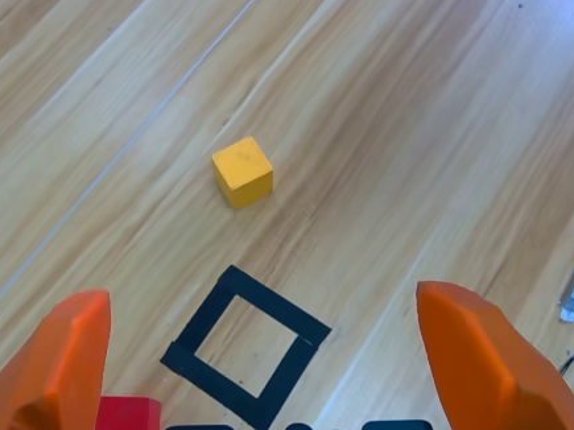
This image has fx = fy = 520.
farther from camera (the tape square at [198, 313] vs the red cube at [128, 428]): The tape square.
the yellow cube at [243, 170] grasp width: 47 mm.
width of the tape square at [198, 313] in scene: 101 mm.
